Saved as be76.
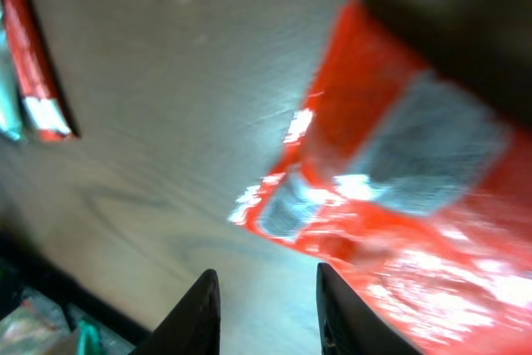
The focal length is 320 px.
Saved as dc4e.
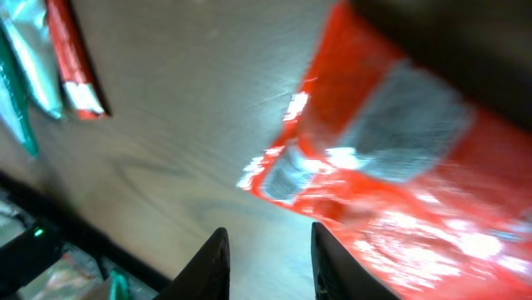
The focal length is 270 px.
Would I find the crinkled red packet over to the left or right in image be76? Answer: Left
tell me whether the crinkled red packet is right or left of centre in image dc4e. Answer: Left
